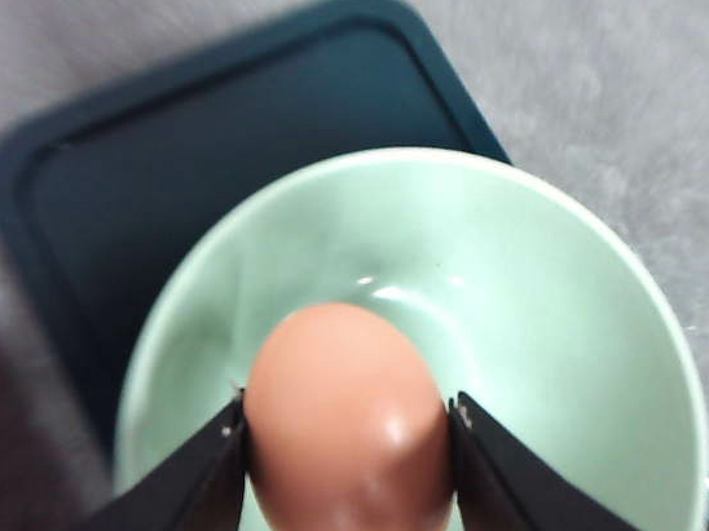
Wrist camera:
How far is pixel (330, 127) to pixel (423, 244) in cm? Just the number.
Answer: 6.3
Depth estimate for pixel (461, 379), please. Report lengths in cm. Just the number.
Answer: 19.1
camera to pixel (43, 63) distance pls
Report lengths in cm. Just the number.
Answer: 20.6
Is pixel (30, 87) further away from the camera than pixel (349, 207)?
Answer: yes
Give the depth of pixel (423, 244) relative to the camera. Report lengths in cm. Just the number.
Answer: 17.7
